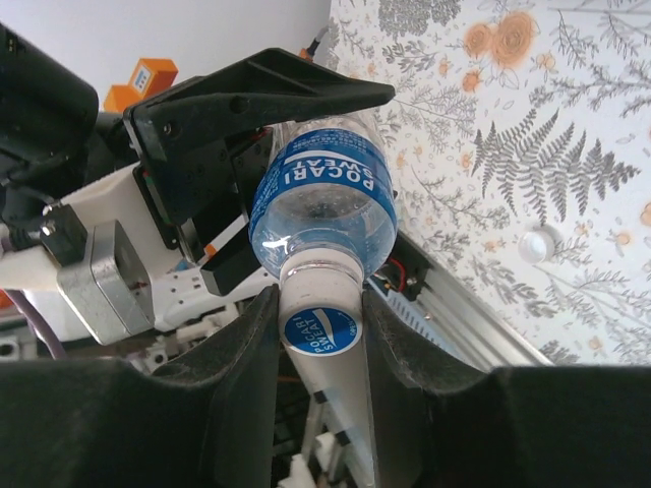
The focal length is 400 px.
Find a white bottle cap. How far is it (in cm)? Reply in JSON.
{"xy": [319, 319], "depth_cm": 12.4}
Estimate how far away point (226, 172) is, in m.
0.224
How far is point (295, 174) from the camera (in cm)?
15.6
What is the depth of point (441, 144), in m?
0.464
